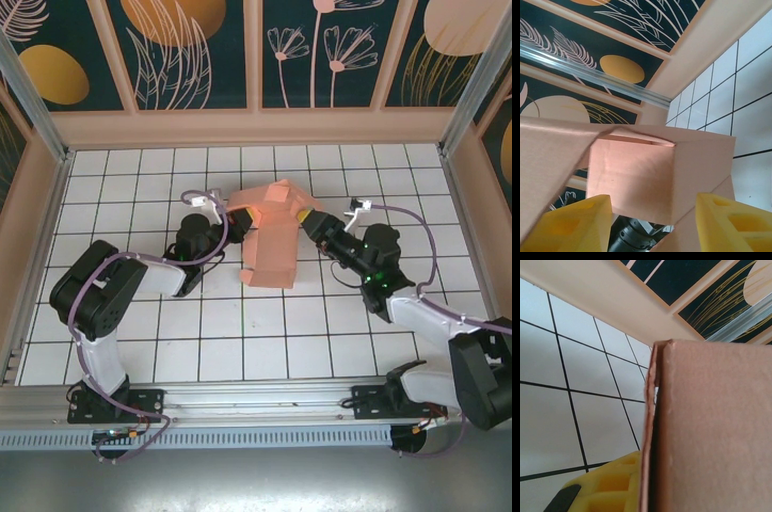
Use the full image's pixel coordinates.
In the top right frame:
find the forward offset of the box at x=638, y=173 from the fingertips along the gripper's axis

Roughly 19 millimeters.

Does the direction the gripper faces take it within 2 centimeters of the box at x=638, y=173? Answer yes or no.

yes

